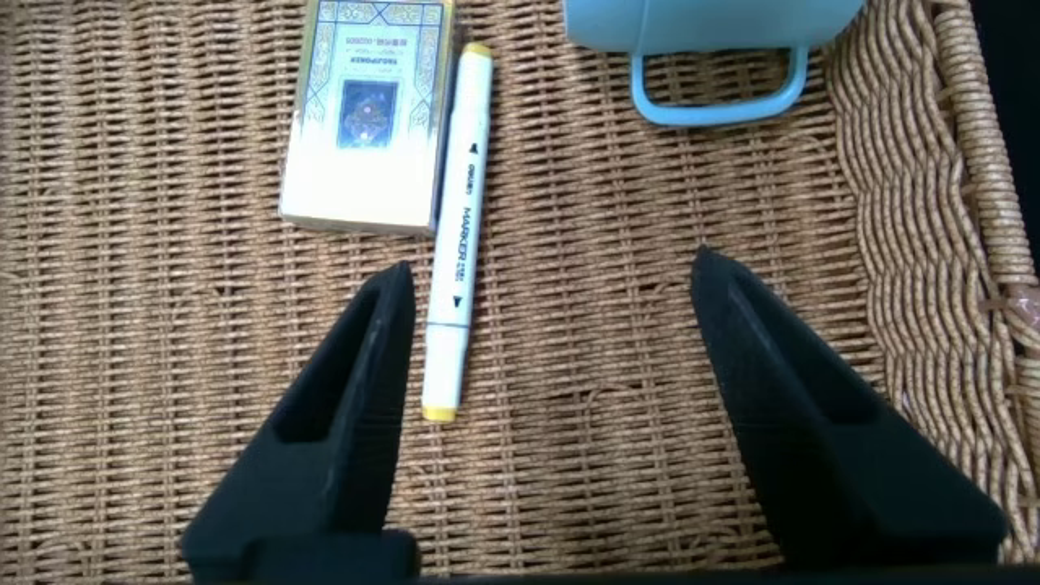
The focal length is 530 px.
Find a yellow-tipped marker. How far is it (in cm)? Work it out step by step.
Location: (455, 228)
Endpoints: (438, 419), (480, 44)
Span in the image = sqrt((480 - 438)^2 + (419 - 44)^2) = 377 px
Real span: about 15.0 cm
Distance from the camera = focal length * real span / span in the image = 530 * 15.0 / 377 = 21.1 cm
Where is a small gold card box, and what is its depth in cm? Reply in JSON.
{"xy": [366, 112], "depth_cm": 20.8}
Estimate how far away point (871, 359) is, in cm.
20.8
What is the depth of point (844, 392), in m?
0.08
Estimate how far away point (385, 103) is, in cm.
20.8
